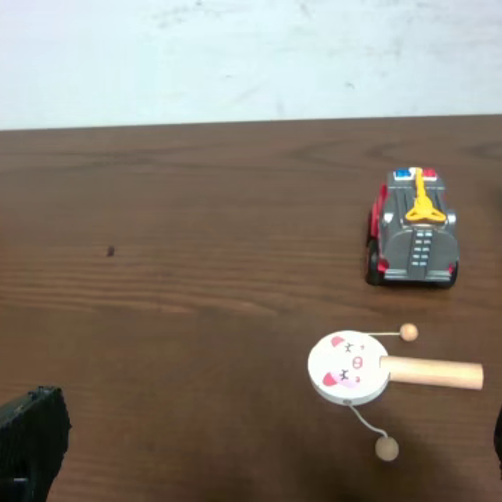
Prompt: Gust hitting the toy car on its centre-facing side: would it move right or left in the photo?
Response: Right.

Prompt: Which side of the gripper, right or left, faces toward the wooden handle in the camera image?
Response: Right.

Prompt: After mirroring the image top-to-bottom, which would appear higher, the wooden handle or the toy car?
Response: The wooden handle.

